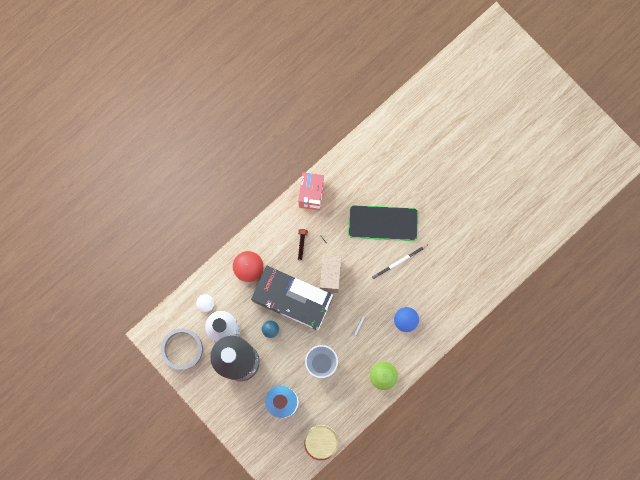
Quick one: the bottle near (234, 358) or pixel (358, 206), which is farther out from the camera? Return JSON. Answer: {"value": "pixel (358, 206)"}
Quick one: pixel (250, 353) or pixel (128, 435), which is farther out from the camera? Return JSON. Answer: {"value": "pixel (128, 435)"}
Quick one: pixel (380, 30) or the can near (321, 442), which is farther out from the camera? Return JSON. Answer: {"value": "pixel (380, 30)"}
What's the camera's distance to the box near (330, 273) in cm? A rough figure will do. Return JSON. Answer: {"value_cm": 250}
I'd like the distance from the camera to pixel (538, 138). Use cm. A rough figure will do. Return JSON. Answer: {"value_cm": 263}
